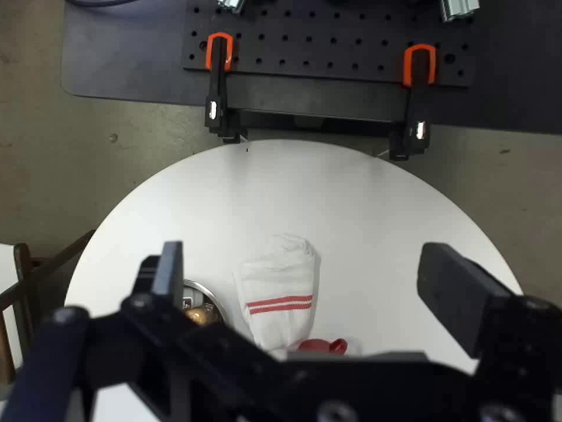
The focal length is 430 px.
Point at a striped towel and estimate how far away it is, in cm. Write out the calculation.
Pixel: (278, 293)
Edges: (238, 293), (317, 297)
Apparent size = √((317 − 238)² + (297 − 293)²) = 79 px
Physical size ≈ 12.6 cm
Distance = focal length × physical size ÷ apparent size = 430 × 12.6 ÷ 79 = 68.6 cm
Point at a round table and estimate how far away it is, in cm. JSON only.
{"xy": [312, 187], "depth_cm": 67.8}
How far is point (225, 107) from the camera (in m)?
0.443
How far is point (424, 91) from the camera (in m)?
0.391
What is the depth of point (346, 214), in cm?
67.0
